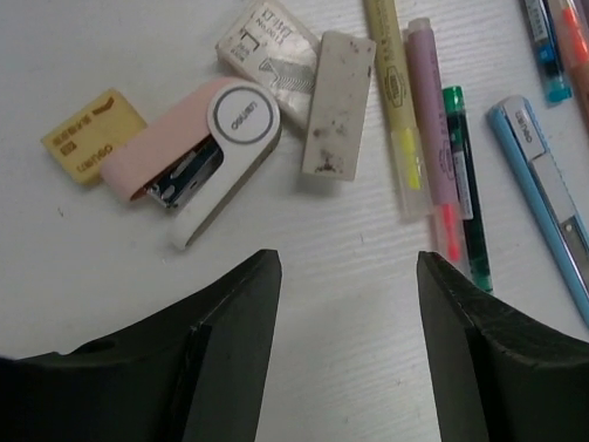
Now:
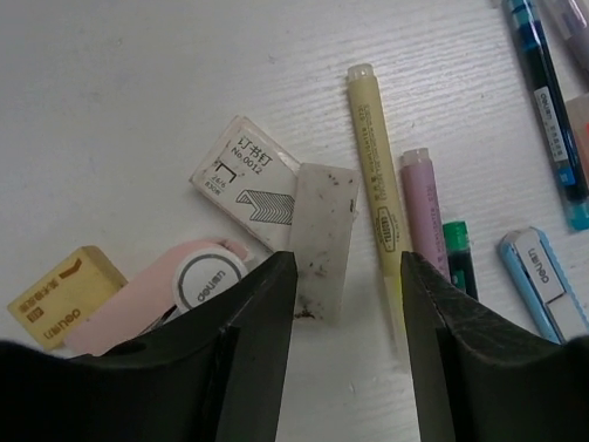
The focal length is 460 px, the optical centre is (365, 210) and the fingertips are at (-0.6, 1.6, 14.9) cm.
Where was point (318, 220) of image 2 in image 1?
[340, 82]
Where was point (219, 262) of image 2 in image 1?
[252, 94]
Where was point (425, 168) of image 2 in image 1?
[428, 35]
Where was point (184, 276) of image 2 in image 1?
[219, 106]
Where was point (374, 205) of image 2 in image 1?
[383, 65]
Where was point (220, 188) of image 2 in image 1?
[245, 55]
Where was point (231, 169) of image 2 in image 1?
[255, 38]
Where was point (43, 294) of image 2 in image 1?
[76, 129]
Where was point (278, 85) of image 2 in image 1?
out of view
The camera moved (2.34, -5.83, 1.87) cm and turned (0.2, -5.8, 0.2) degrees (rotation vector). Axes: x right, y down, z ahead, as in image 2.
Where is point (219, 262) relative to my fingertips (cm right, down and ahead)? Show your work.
In image 1: (252, 94)
Lens distortion: small
Without the rotation = (252, 94) rotated by (-0.2, 5.8, -0.2) degrees = (300, 98)
Parallax in y = 98 − 262 = -164 px
Pixels from centre = 98 − 210 = -112 px
Depth = (focal length × move down − pixels from centre × move ahead) / parallax = (460 × (-5.83) − (-112) × 1.87) / (-164) = (-2681.8 − (-209.44)) / (-164) = -2472.36 / (-164) = 15.1 cm
Right of the camera = (x − centre x) × depth / focal length = (219 − 365) × 15.1 / 460 = -4.8 cm
Down from the camera = (y − centre y) × depth / focal length = (262 − 210) × 15.1 / 460 = 1.7 cm
From the fingertips = (right, down, depth) − fingertips = (-4.8, 1.7, 15.1) − (-0.6, 1.6, 14.9) = (-4.2, 0.1, 0.2) cm
Between the fingers? maybe
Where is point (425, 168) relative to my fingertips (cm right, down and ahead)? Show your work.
In image 1: (428, 35)
Lens distortion: small
Without the rotation = (428, 35) rotated by (-0.2, 5.8, -0.2) degrees = (476, 33)
Parallax in y = 33 − 168 = -135 px
Pixels from centre = 33 − 210 = -177 px
Depth = (focal length × move down − pixels from centre × move ahead) / parallax = (460 × (-5.83) − (-177) × 1.87) / (-135) = (-2681.8 − (-330.99)) / (-135) = -2350.81 / (-135) = 17.4 cm
Right of the camera = (x − centre x) × depth / focal length = (425 − 365) × 17.4 / 460 = 2.3 cm
Down from the camera = (y − centre y) × depth / focal length = (168 − 210) × 17.4 / 460 = -1.6 cm
From the fingertips = (right, down, depth) − fingertips = (2.3, -1.6, 17.4) − (-0.6, 1.6, 14.9) = (2.9, -3.2, 2.5) cm
Between the fingers? no
